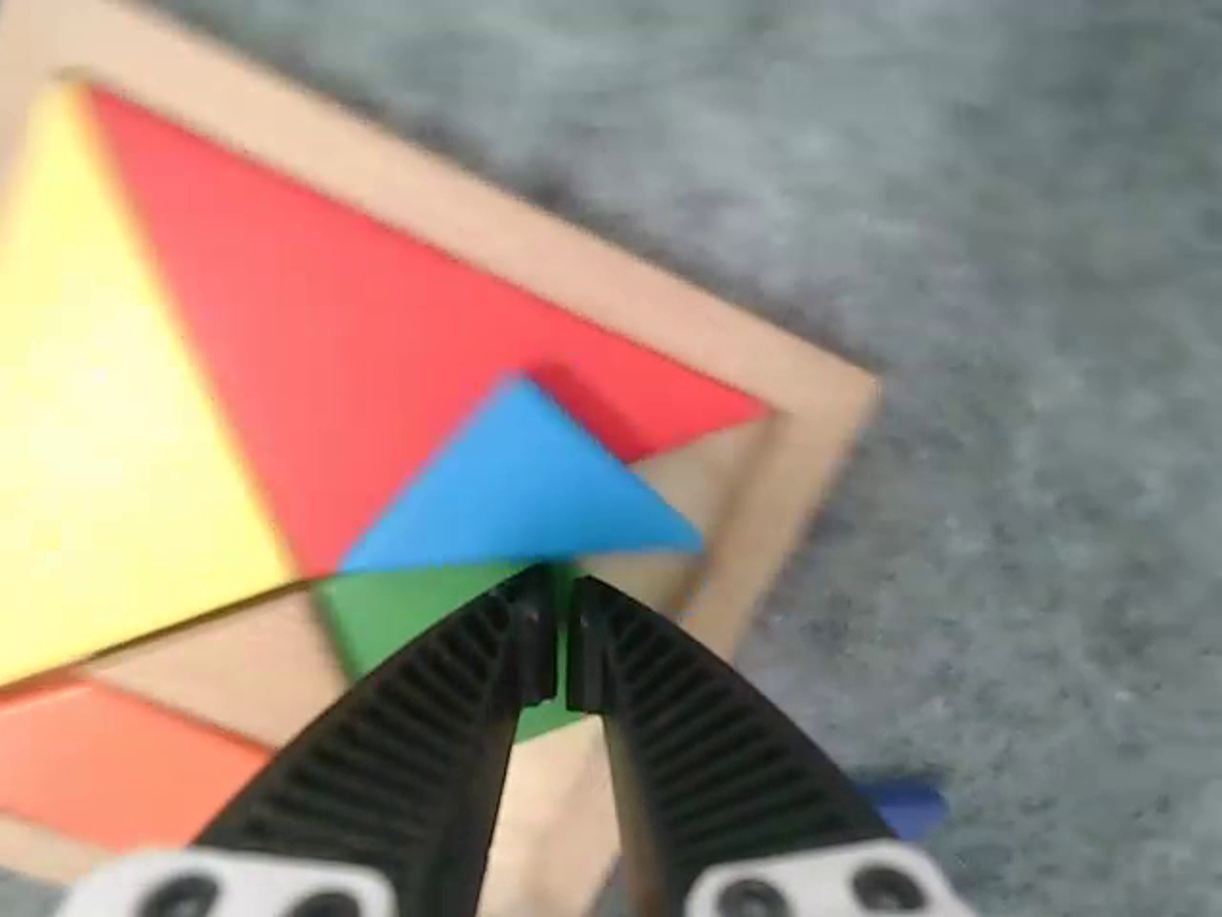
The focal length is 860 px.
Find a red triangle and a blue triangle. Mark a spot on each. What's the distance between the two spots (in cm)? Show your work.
Red triangle: pixel (363, 325), depth: about 11.9 cm
Blue triangle: pixel (516, 488), depth: about 12.3 cm
Difference in the image plane: about 3.0 cm
Depth difference = 12.3 - 11.9 = 0.4 cm
Straight-line distance = sqrt(difference in the image plane^2 + depth difference^2) = sqrt(3.0^2 + 0.4^2) = 3.0 cm
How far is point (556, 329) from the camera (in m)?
0.12
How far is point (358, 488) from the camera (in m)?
0.12
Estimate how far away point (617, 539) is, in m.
0.13
